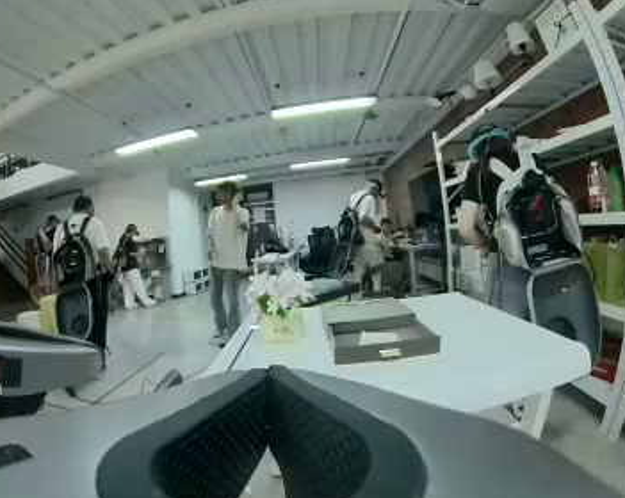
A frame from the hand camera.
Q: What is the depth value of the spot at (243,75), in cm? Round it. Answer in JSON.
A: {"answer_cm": 258}
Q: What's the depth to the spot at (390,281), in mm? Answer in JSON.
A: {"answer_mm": 2956}
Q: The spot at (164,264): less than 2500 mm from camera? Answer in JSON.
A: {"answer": false}
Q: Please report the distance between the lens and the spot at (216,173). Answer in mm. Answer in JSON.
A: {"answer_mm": 4989}
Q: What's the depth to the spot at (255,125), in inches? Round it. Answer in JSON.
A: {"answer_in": 146}
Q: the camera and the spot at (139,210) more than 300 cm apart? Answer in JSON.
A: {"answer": true}
